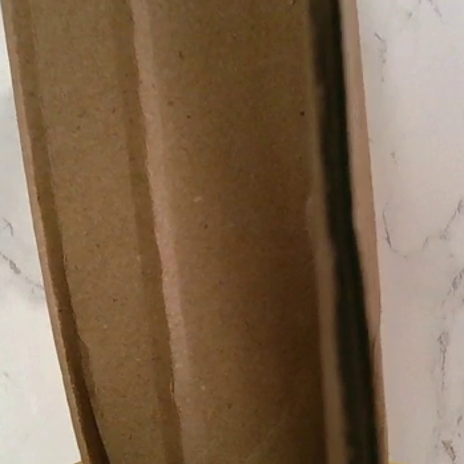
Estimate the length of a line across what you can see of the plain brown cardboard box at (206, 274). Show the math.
Real size ≈ 3.4 cm
Opposite edges: (49, 287), (312, 266)
Size in the image = sqrt((312 - 49)^2 + (287 - 266)^2) = 264 px
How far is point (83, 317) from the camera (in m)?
0.067
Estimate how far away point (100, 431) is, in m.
0.070
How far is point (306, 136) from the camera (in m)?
0.061
